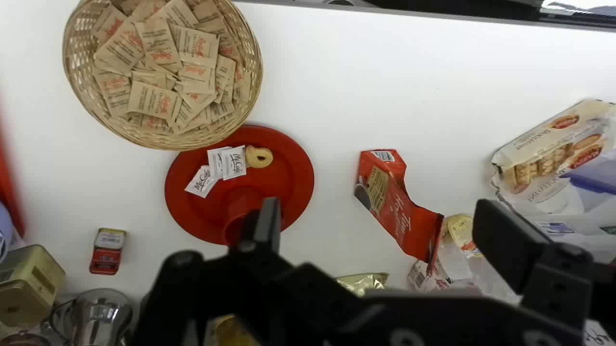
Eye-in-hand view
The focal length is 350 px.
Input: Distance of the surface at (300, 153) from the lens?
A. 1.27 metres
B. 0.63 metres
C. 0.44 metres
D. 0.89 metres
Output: B
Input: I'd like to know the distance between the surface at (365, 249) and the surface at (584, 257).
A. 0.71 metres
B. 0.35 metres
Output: A
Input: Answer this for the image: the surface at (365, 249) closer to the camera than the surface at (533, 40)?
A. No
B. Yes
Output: A
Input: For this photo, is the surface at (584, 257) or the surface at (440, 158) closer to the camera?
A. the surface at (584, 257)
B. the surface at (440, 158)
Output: A
